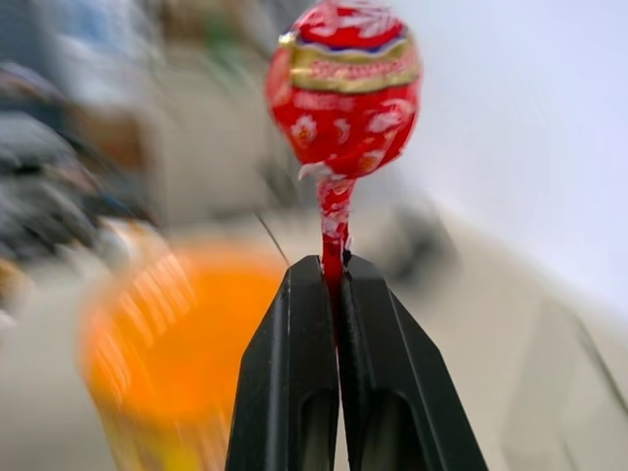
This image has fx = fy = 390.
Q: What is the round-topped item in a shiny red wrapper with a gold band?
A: A wrapped lollipop
Q: From the viewpoint of this shot, is the red lollipop at (345,84) under 9.1 centimetres away? (yes/no)
A: yes
Q: What is the distance between the red lollipop at (345,84) and the spot at pixel (310,320), measured point to point? No need to be exact. Don't use digits.
A: four centimetres
Q: What's the z-distance of the spot at pixel (360,351) from the camera? No need to be exact. Don't use digits.
A: six centimetres
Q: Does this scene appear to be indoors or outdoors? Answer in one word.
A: Indoors
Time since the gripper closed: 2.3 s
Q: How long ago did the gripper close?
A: 2.3 seconds ago
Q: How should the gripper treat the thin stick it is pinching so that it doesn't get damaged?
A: Hold it firmly but gently, so the stick doesn't bend or snap.
Q: camera to the spot at pixel (377,91) distance pls
No need to be exact. Don't use digits.
A: seven centimetres
